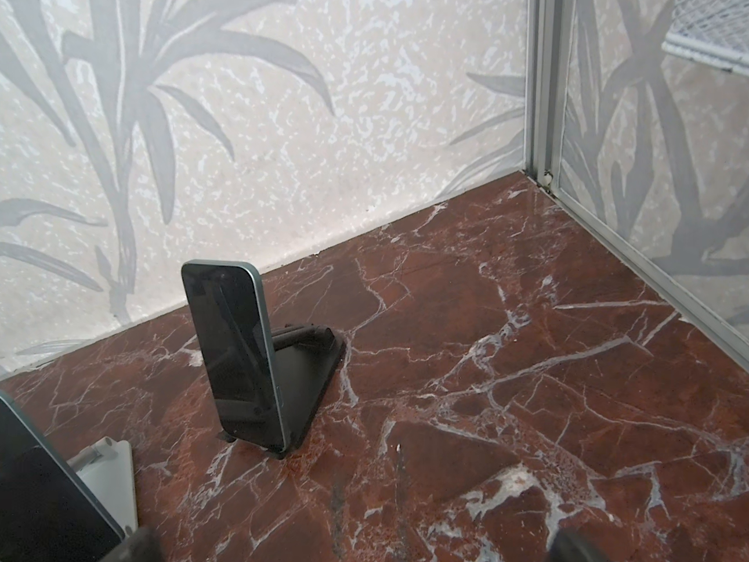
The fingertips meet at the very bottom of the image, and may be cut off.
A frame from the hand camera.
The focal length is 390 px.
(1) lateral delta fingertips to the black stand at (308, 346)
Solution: left 0.038 meters
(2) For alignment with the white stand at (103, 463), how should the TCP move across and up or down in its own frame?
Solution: left 0.234 meters; down 0.196 meters
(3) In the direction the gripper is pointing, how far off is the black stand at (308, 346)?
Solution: 0.283 meters
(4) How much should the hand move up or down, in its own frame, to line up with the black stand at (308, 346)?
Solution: down 0.112 meters
